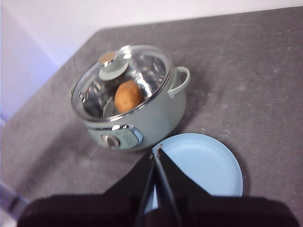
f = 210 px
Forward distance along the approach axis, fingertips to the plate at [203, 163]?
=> 23.8 centimeters
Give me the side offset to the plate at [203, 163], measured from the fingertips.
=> 9.5 centimeters to the right
